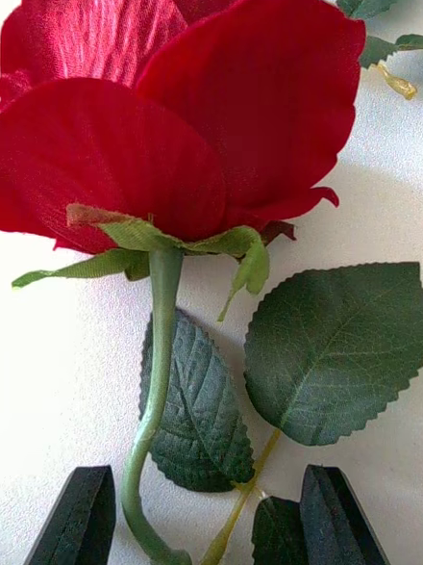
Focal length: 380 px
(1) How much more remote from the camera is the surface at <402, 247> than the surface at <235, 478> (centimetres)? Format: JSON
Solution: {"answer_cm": 2.7}
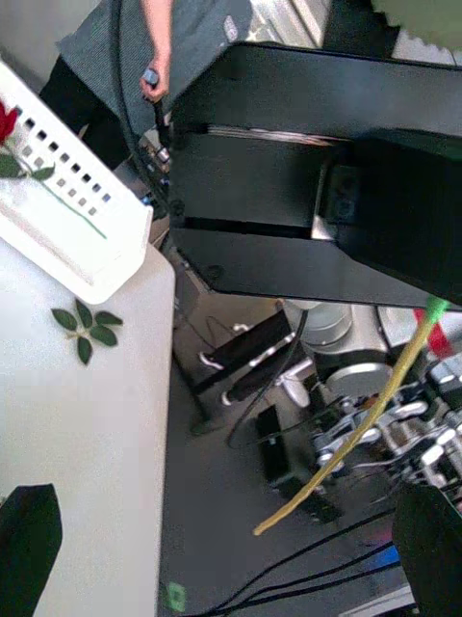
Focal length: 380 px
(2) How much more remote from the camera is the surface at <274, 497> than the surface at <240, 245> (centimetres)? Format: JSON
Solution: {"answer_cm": 218.0}
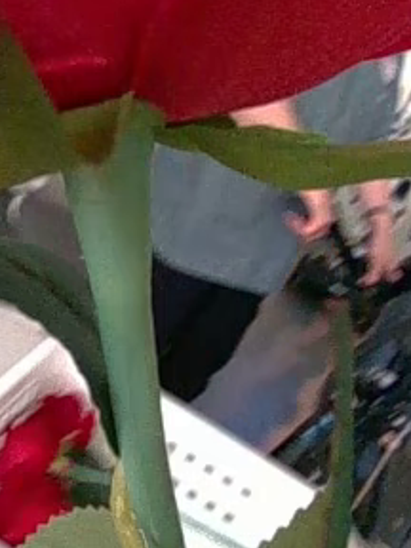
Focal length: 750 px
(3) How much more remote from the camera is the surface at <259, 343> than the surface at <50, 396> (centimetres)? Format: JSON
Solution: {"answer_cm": 260.0}
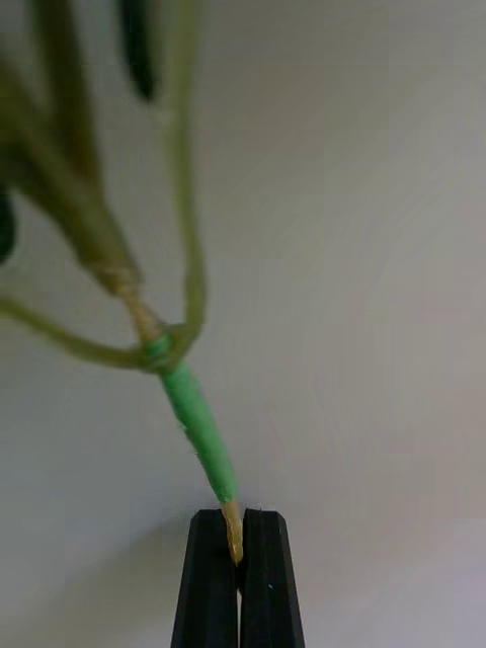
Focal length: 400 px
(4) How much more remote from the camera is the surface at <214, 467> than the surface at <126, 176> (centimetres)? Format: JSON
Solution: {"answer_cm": 2.8}
